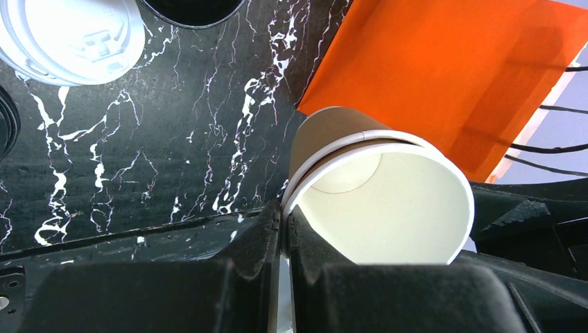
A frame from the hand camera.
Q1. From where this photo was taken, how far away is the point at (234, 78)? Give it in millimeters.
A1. approx. 355 mm

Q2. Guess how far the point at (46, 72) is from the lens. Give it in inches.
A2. approx. 8.4 in

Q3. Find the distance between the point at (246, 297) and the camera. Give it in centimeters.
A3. approx. 4.5 cm

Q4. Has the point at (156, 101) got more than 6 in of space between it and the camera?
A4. yep

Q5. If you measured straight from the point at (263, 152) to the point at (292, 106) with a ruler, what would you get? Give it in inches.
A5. approx. 3.2 in

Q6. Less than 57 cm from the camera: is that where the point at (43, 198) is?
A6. yep

